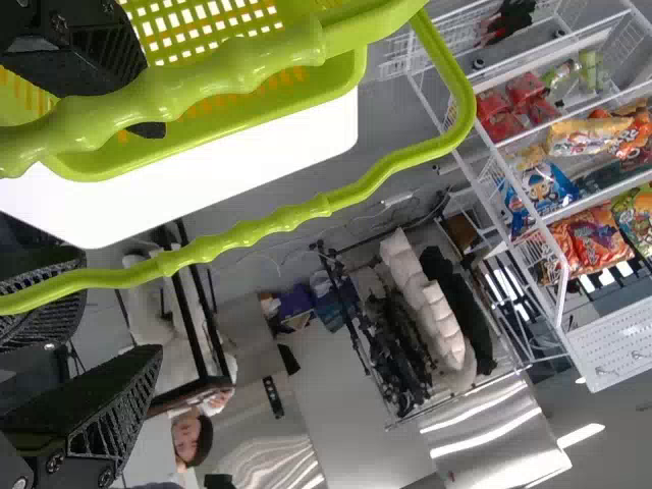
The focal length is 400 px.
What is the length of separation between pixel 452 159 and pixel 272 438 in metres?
2.739

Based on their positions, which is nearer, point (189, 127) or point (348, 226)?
point (189, 127)

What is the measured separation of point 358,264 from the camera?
367.9 centimetres

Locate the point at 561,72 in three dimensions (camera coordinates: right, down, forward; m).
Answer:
(0.891, -0.633, 1.492)

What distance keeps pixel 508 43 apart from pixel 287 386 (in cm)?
307.7

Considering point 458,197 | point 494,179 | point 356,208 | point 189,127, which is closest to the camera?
point 189,127

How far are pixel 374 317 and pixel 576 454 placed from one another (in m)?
3.039

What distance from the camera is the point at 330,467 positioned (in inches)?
174.56

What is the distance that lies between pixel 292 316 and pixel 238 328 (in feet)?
2.093

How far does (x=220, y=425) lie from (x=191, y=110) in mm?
3646

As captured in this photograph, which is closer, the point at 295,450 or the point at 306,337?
the point at 295,450

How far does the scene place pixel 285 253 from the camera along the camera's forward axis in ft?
10.785

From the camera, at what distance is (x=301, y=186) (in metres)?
2.471

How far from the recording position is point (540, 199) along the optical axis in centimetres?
138.2

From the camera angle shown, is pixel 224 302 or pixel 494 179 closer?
pixel 494 179

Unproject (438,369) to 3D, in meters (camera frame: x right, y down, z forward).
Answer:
(0.956, 1.086, 3.364)

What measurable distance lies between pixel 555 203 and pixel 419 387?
193.0 cm

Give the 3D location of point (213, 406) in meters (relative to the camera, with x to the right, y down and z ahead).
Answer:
(-0.501, 0.746, 1.785)

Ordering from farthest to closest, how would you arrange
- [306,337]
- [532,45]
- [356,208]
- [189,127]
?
1. [306,337]
2. [356,208]
3. [532,45]
4. [189,127]

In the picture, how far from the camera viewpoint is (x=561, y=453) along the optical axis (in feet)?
10.620

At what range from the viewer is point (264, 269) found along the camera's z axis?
3.444 meters

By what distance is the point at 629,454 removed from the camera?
378.9 centimetres

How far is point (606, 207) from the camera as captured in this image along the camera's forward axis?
53.94 inches
